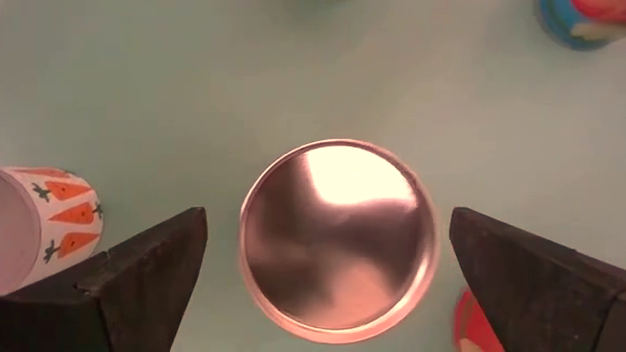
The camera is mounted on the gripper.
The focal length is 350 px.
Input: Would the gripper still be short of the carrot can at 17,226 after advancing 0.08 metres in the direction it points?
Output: no
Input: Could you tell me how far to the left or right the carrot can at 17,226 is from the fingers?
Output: left by 0.133 metres
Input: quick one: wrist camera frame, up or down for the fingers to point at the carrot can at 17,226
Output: down
